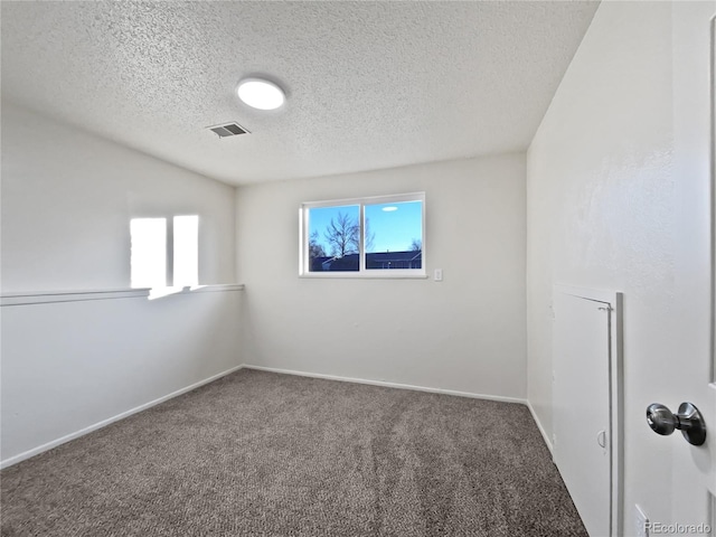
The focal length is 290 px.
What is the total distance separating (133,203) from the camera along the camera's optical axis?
260cm

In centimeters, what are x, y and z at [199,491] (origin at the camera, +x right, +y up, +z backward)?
(-88, -125, -160)

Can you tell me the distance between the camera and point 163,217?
9.44 feet

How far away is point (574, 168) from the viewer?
1.52 metres

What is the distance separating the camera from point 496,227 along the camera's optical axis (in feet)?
9.12

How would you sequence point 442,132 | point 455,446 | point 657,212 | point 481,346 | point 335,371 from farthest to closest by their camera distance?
point 335,371
point 481,346
point 442,132
point 455,446
point 657,212

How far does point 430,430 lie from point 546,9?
2593 millimetres

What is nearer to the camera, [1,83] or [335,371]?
[1,83]

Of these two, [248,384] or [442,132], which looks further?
[248,384]

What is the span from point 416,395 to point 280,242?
235cm

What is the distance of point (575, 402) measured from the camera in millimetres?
1419

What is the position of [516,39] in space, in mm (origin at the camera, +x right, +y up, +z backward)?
(782, 1130, -1413)

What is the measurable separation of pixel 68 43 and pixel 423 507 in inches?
116

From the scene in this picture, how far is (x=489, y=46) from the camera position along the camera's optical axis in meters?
1.45

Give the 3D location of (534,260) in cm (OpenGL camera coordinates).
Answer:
(147, 7, -239)

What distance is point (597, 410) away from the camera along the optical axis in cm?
119

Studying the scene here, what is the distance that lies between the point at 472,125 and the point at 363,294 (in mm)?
1916

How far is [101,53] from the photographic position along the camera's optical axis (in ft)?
4.87

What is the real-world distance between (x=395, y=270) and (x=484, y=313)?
3.30ft

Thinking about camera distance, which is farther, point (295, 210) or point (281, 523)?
point (295, 210)

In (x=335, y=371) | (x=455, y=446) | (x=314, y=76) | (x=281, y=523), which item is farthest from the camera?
(x=335, y=371)

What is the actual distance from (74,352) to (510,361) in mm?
3643

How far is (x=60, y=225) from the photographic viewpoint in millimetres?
2113
